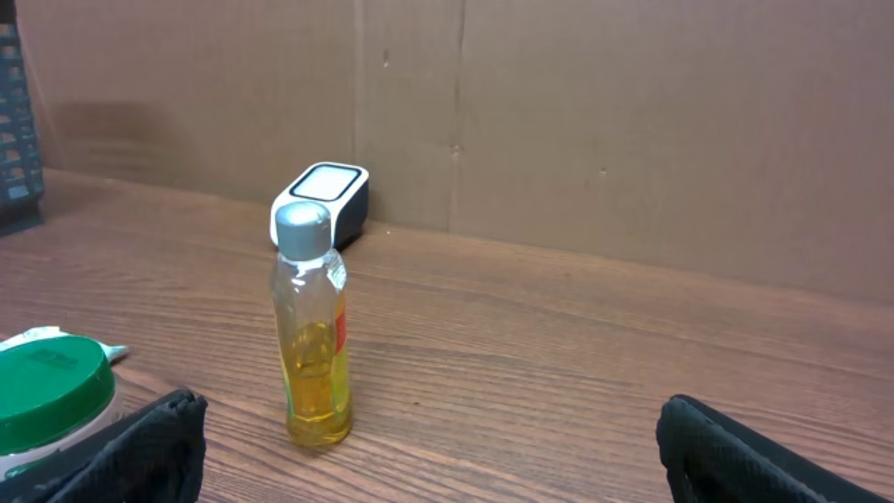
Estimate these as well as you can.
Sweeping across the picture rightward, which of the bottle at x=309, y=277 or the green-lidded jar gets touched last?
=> The bottle
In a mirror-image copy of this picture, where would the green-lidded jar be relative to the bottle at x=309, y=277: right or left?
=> Right
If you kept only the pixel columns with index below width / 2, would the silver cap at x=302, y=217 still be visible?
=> Yes
